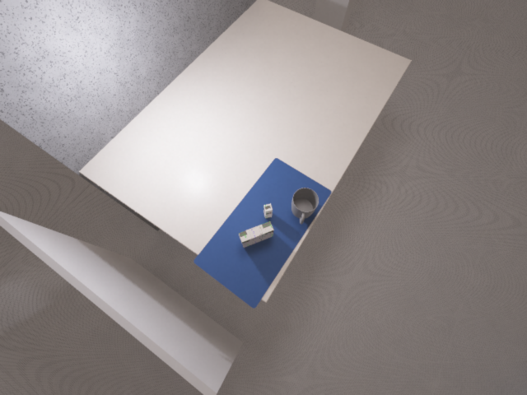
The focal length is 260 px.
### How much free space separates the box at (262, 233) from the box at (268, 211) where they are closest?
3.9 centimetres

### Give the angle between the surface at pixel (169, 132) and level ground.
0°

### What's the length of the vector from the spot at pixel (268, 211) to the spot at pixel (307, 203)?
17.5 centimetres

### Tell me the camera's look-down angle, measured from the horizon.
68°

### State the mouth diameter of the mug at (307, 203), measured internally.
8.7 centimetres

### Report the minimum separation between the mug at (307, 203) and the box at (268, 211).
7.4 centimetres

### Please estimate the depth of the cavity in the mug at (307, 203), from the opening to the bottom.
8.6 centimetres

